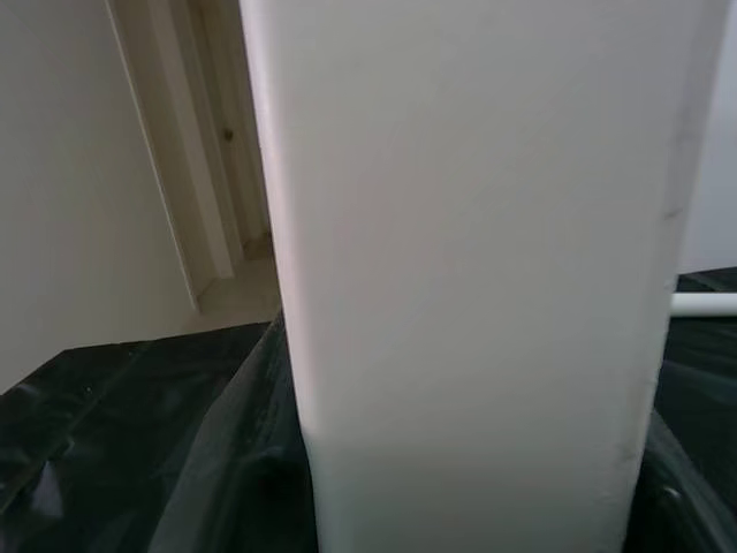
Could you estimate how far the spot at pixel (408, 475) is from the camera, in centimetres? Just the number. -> 5.8
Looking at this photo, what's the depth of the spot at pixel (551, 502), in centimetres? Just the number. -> 5.8
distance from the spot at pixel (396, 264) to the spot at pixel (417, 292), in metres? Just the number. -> 0.004
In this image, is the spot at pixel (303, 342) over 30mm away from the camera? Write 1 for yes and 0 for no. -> 1
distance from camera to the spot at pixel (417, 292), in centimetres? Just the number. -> 5.4
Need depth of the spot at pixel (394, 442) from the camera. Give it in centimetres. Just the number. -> 5.7
